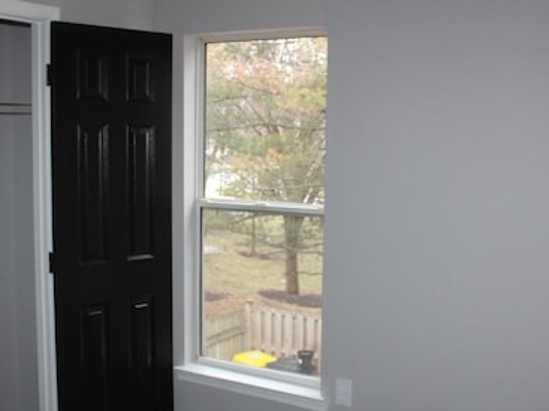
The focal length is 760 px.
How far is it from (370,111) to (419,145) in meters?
0.28

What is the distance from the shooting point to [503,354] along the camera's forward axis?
316 cm

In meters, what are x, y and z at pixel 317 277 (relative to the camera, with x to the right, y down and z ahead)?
(0.22, 0.36, 3.74)

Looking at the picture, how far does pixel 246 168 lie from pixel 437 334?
4.27ft

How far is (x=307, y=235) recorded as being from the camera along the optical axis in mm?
3752

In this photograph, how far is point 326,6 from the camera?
3.49 m

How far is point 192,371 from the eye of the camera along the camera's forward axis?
4020 mm

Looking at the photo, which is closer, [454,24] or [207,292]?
[454,24]

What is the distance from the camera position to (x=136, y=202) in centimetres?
374

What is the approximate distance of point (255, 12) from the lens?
369 centimetres

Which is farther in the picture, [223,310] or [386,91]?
[223,310]

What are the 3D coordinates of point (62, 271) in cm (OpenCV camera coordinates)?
(-98, 30, 349)

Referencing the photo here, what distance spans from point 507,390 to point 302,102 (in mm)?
1637

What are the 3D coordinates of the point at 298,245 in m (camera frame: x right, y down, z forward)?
(0.12, 0.20, 3.78)

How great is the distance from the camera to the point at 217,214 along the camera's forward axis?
402 centimetres

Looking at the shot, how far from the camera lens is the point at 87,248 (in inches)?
141

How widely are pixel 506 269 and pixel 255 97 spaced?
1.52 meters

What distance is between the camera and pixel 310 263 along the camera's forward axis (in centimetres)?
376

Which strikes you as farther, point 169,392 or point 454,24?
point 169,392

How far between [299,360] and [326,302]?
0.44m

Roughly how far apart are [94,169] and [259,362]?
132 cm
